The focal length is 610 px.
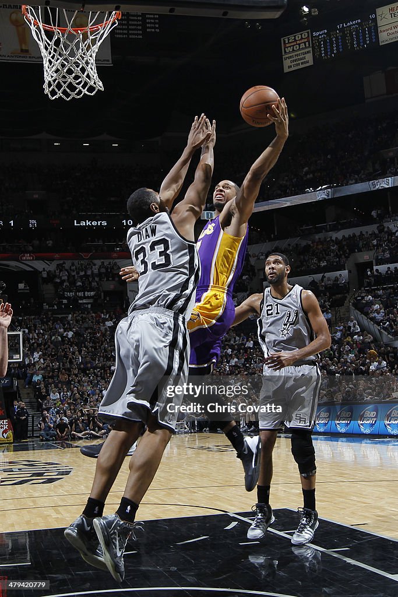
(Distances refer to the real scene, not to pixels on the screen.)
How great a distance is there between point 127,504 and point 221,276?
2.11 meters

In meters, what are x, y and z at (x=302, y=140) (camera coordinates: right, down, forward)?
(5.02, -7.63, 29.69)

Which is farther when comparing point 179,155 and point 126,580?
point 179,155

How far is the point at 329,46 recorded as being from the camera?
2292 centimetres

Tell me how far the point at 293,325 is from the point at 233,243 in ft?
3.45

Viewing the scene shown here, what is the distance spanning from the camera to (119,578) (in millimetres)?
3326

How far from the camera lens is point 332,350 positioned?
20.0m

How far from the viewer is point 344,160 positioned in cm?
2794

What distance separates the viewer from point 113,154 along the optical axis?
31984 millimetres

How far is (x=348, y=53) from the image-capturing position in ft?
81.0

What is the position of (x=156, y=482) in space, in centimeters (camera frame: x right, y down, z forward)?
(-67, 289, 966)

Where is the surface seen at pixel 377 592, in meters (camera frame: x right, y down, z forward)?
(1.12, 1.84, 3.84)

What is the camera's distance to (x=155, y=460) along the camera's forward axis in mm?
3506

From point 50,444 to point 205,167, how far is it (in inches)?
572

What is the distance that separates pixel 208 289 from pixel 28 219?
24.3 m

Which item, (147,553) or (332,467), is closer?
(147,553)

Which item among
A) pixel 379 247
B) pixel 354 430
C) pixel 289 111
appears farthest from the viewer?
pixel 289 111

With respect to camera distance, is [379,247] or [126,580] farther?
[379,247]

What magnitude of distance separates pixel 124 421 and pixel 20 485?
23.4 feet

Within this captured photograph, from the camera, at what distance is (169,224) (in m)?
3.91

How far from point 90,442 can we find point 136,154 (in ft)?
61.3

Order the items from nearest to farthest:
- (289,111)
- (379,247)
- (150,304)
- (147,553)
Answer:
(150,304) → (147,553) → (379,247) → (289,111)

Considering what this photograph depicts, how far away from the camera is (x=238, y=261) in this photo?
511 cm
